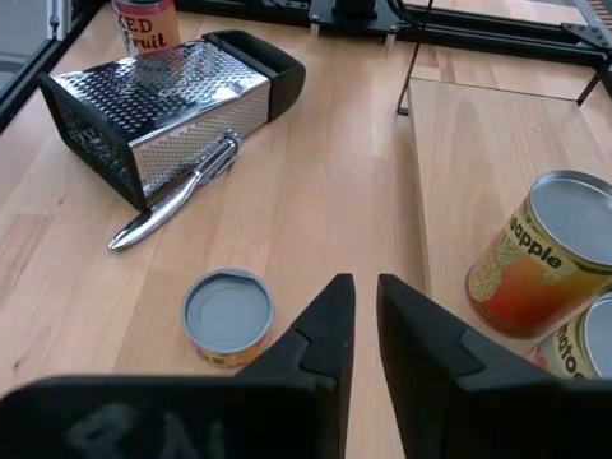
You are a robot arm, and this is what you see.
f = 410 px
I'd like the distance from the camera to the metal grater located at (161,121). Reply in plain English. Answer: It's 350 mm away.
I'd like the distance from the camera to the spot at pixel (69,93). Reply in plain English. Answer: It's 351 mm away.
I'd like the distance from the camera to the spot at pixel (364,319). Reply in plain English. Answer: It's 334 mm away.
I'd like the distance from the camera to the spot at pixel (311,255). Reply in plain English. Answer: It's 366 mm away.
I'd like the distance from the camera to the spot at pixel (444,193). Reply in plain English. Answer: It's 358 mm away.
